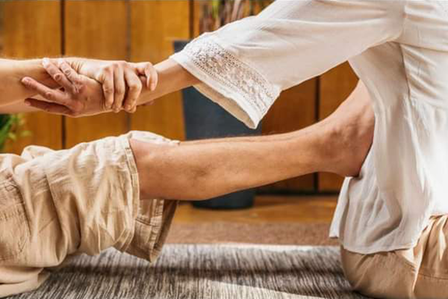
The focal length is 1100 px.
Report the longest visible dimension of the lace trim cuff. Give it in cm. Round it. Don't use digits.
Seventeen centimetres.

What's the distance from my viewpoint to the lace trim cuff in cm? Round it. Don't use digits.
One hundred seventy-nine centimetres.

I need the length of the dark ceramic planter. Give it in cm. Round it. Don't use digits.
Fifty centimetres.

